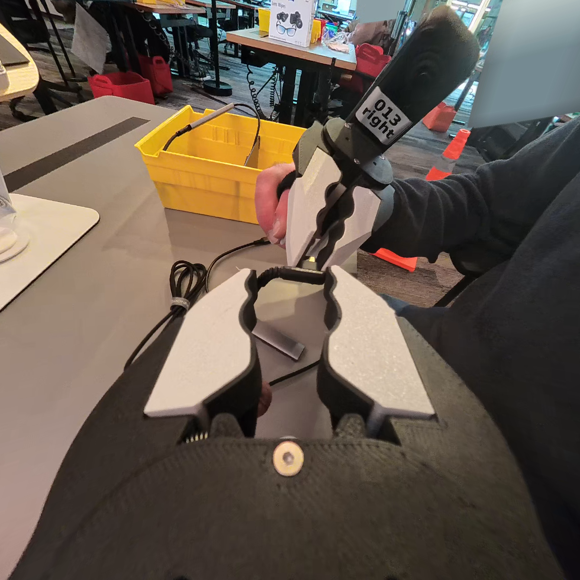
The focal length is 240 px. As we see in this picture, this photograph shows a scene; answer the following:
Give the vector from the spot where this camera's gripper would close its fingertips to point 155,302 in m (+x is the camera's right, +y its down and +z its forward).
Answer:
(-0.168, 0.026, 0.161)

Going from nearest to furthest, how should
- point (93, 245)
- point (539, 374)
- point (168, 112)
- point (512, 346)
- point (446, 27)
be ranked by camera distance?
point (446, 27) → point (539, 374) → point (512, 346) → point (93, 245) → point (168, 112)

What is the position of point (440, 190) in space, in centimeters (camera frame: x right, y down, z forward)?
(20.3, -13.4, 32.8)

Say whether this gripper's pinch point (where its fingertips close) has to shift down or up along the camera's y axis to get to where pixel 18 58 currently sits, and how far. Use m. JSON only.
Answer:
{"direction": "up", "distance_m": 0.256}

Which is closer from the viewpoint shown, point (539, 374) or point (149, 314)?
point (539, 374)

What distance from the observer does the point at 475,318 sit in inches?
10.41

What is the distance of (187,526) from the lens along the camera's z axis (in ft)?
0.134

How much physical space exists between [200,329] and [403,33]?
3.326 m

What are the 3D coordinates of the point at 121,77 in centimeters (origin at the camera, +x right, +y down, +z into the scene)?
(-156.6, -198.2, 226.6)

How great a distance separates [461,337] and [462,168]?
11.386 ft

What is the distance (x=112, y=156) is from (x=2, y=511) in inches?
22.66

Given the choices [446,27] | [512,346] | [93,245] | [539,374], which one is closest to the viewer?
[446,27]

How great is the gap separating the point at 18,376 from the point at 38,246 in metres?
0.187

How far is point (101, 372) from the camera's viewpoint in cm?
24.4

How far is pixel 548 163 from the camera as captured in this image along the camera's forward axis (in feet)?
0.907

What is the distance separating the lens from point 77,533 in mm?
40

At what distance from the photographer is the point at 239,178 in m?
0.361

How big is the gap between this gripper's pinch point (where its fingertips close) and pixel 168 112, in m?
0.834

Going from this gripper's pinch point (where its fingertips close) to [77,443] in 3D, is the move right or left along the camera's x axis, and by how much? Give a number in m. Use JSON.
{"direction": "left", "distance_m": 0.049}

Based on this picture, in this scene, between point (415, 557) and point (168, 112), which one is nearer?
point (415, 557)

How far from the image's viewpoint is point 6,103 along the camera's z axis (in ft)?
6.900

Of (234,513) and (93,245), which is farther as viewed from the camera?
(93,245)

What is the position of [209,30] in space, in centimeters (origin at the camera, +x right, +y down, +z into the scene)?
(-114.8, -369.8, 347.0)

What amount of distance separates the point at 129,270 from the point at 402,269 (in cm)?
151.6

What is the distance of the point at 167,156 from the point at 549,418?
1.602 feet

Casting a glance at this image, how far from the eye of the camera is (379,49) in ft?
6.720

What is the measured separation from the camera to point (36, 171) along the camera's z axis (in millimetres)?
436
